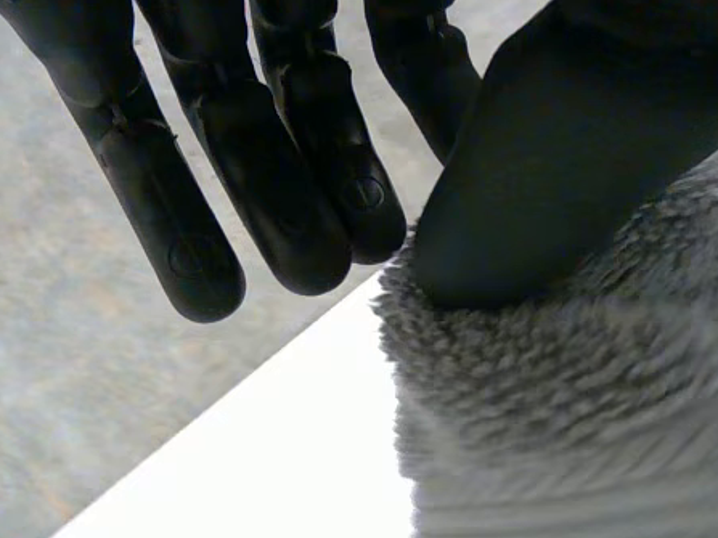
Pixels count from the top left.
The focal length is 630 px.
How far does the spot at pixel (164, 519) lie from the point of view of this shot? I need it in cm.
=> Around 49.4 cm.
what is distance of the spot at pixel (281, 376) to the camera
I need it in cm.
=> The spot at pixel (281, 376) sits about 59.7 cm away.
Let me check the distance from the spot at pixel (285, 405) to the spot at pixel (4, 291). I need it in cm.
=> Close to 28.1 cm.
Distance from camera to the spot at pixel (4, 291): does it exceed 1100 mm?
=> No
